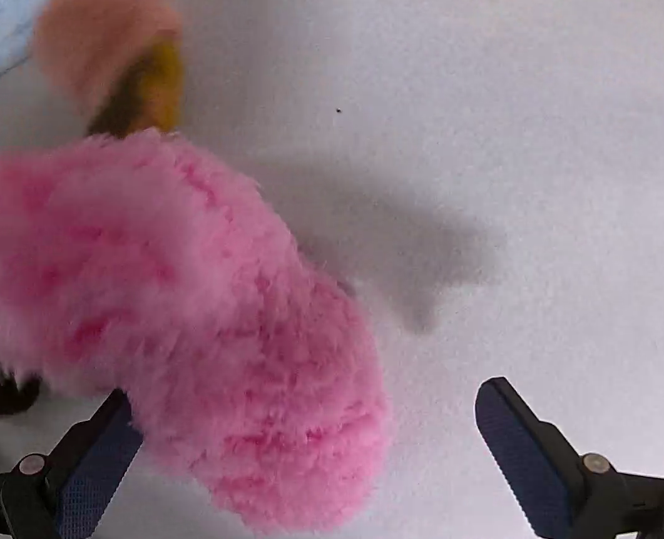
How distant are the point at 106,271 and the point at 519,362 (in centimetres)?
14.6

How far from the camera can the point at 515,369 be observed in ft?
0.452

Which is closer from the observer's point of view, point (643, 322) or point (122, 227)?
point (122, 227)

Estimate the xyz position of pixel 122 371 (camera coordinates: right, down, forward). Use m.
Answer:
(-0.055, 0.027, 0.089)

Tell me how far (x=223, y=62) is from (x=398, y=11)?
0.073 m

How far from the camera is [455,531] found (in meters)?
0.146

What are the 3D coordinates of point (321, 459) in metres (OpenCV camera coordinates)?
(-0.003, 0.055, 0.103)

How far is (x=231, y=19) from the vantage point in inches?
5.09

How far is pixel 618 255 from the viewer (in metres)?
0.132

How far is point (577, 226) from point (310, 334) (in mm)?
114

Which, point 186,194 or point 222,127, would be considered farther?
point 222,127

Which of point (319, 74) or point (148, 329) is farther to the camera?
point (319, 74)

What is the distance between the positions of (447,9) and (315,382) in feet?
0.486

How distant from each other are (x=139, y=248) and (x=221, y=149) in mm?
62

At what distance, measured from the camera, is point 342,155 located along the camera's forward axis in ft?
0.436

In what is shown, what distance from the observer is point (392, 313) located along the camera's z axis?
0.451 feet

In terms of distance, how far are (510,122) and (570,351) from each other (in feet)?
0.313

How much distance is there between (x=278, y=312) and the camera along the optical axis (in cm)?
10.6

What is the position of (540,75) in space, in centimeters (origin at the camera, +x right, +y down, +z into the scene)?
(8.6, -7.9, 12.6)

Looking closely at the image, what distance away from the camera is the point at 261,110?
0.434 ft

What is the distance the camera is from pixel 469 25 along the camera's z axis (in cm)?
12.6
